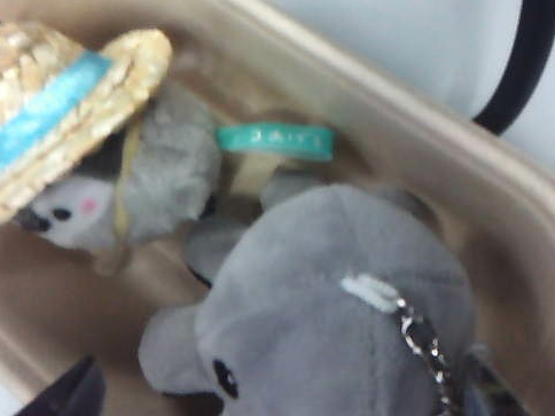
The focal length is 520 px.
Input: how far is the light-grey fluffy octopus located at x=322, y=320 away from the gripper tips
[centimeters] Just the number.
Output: 1.2
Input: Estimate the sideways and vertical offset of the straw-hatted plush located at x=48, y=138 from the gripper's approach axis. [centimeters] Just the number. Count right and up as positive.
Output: [-5.1, 2.7]
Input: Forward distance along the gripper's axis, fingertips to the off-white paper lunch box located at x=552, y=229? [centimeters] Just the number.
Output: 2.2
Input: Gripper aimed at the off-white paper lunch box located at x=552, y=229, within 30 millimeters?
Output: No.
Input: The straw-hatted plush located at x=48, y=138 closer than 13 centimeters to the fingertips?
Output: Yes.
